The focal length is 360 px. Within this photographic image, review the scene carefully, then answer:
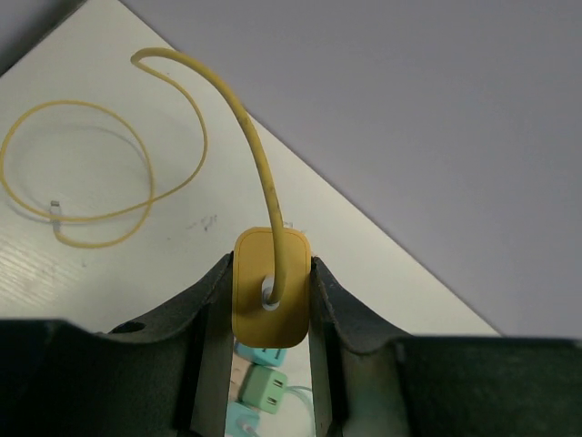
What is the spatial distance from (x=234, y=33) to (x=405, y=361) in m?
0.437

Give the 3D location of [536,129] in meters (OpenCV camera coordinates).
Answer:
(0.258, -0.095, 0.367)

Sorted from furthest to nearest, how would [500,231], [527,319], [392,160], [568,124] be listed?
[527,319] → [500,231] → [392,160] → [568,124]

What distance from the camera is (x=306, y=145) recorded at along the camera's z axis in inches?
20.52

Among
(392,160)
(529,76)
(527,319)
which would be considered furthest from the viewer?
(527,319)

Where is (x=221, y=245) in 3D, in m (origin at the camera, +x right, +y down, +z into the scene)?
(-0.086, 0.031, 0.447)

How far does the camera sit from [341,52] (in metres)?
0.373

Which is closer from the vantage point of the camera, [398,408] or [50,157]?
[398,408]

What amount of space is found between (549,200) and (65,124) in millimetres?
569

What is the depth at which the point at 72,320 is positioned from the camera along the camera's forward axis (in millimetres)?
335

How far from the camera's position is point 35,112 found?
349 millimetres

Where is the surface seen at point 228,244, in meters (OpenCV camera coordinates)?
(-0.078, 0.030, 0.454)

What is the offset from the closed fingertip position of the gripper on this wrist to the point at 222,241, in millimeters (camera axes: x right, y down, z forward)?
(-79, 9, 300)

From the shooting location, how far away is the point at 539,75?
321 millimetres

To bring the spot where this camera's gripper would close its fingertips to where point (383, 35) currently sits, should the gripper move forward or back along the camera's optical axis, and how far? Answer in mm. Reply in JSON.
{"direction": "forward", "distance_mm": 192}

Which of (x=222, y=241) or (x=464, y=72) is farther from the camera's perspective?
(x=222, y=241)

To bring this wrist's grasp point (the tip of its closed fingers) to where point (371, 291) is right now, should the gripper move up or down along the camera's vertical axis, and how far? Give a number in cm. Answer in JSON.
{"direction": "down", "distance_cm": 10.2}

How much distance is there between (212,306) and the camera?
0.300ft

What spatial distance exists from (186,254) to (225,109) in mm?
206

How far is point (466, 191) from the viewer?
48.4 cm

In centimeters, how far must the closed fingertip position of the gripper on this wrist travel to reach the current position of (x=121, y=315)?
28.2

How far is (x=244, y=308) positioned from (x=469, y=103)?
0.373 metres

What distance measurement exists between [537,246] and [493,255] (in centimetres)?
7.2

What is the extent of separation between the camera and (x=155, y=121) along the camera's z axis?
16.70 inches

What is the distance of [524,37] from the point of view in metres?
0.300

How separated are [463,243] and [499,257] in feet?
0.208

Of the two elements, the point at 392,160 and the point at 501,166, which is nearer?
the point at 501,166
